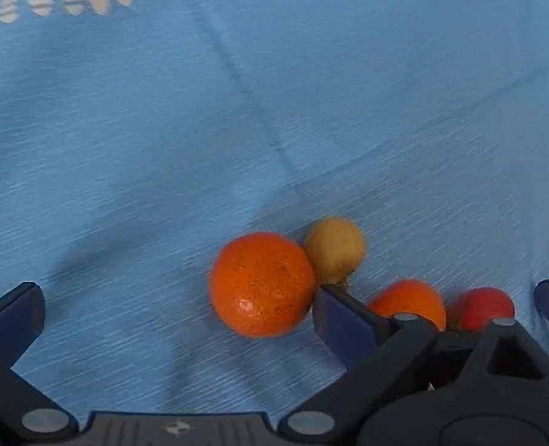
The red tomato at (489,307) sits 163 millimeters from the camera.
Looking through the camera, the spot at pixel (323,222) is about 170 millimeters away.
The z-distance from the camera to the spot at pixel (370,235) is 184 millimeters.
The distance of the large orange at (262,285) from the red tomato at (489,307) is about 93 millimeters.
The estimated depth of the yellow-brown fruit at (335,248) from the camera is 163 millimeters.
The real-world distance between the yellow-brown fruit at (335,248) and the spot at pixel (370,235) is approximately 28 millimeters.
